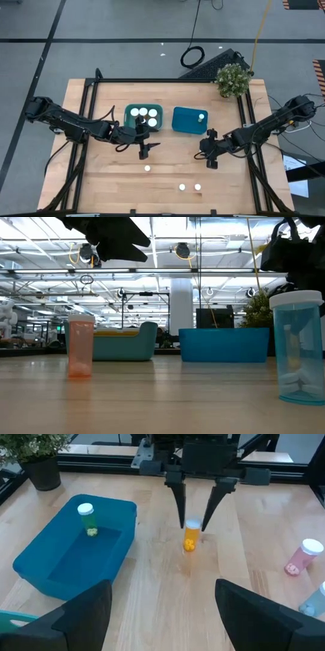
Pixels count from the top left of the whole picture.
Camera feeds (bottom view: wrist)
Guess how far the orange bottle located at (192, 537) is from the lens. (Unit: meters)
Roughly 0.351 m from the viewpoint.
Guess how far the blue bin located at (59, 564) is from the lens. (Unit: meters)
Roughly 0.362 m from the viewpoint.
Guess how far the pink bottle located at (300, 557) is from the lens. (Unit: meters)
Roughly 0.308 m from the viewpoint.
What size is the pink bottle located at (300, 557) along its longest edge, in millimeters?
I'd put the pink bottle located at (300, 557) at 66 mm.
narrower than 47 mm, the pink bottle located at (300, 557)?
yes
